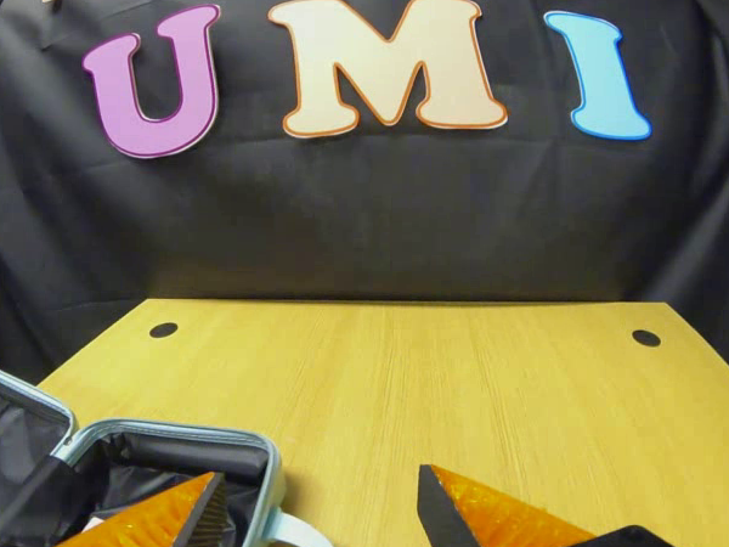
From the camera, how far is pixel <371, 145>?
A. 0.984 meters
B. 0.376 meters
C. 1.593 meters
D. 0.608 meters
D
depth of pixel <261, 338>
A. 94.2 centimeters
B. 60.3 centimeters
B
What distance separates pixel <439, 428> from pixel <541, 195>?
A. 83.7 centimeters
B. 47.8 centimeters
B
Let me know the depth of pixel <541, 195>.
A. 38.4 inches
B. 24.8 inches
B
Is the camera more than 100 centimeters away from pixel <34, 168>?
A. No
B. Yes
A
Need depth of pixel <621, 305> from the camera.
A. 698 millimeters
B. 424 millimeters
A
